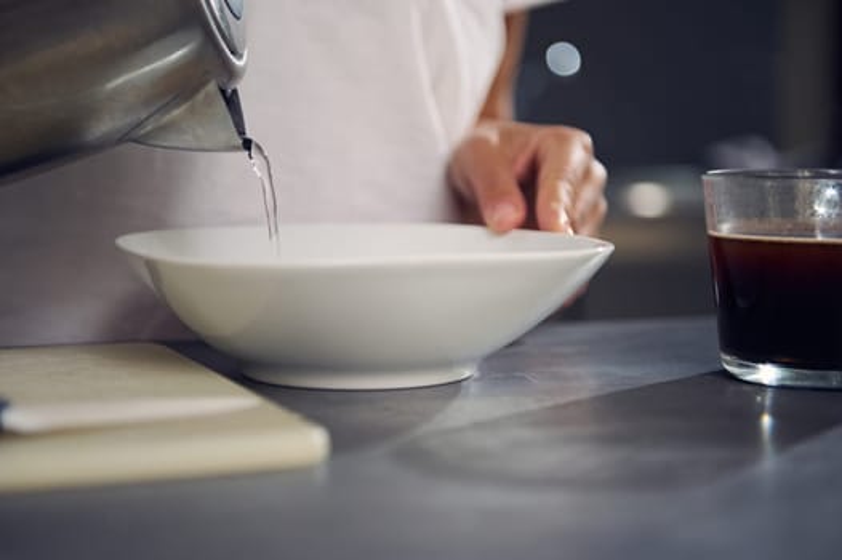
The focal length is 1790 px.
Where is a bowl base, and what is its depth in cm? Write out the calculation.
Location: (356, 376)
Opposite edges: (242, 372), (469, 376)
Span in the image = sqrt((469 - 242)**2 + (376 - 372)**2) = 227 px
Actual span ~ 9.8 cm
Depth = focal length * actual span / span in the image = 1790 * 9.8 / 227 = 77.3 cm
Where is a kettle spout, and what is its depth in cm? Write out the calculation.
Location: (199, 124)
Opposite edges: (130, 140), (242, 114)
Span in the image = sqrt((242 - 130)**2 + (140 - 114)**2) = 115 px
Actual span ~ 5.4 cm
Depth = focal length * actual span / span in the image = 1790 * 5.4 / 115 = 84.1 cm
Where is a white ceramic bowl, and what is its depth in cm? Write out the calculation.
Location: (362, 296)
Opposite edges: (156, 292), (602, 263)
Span in the image = sqrt((602 - 156)**2 + (292 - 263)**2) = 447 px
Actual span ~ 18.8 cm
Depth = focal length * actual span / span in the image = 1790 * 18.8 / 447 = 75.3 cm
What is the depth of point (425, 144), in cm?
106.5
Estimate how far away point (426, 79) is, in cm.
106.5
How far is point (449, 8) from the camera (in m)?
1.062
